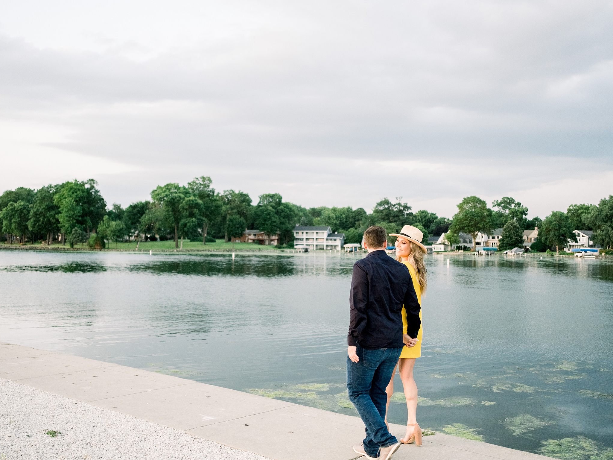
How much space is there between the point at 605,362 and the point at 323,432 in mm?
9934

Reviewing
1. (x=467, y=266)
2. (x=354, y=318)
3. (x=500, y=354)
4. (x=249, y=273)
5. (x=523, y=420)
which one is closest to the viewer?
(x=354, y=318)

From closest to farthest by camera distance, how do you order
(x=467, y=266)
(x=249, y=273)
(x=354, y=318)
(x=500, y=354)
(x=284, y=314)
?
(x=354, y=318) < (x=500, y=354) < (x=284, y=314) < (x=249, y=273) < (x=467, y=266)

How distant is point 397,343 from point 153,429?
2.45 metres

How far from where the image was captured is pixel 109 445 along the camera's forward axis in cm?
466

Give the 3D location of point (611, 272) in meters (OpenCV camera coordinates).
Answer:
(30.61, 4.32, 53.93)

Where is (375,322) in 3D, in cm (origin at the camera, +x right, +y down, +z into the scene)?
(59, 79, 456)

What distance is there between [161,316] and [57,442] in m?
14.2

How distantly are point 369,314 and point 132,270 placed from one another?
4382 centimetres

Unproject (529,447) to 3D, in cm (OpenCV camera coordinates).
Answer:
(279, 272, 670)

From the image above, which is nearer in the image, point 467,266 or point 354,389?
point 354,389

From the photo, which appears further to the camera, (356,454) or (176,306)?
(176,306)

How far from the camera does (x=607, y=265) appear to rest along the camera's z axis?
72.2 m

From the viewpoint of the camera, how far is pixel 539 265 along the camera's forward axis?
250ft

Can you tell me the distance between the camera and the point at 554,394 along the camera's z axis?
9.38 m

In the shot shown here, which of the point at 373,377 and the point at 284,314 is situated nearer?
the point at 373,377

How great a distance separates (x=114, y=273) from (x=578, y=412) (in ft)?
126

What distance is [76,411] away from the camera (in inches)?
221

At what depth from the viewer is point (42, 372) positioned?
24.8 ft

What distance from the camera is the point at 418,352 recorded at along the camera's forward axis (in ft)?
17.3

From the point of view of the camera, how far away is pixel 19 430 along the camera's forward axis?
500 centimetres

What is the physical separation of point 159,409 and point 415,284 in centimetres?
306

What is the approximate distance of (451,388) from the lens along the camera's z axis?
961cm
